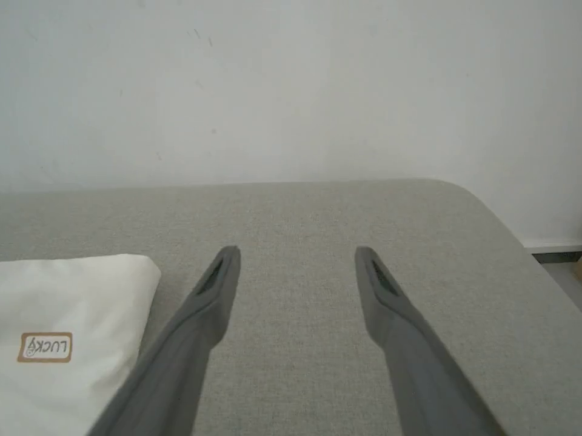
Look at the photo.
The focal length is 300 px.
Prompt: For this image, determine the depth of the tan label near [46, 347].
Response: 22.4 centimetres

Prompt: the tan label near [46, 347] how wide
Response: 2.3 centimetres

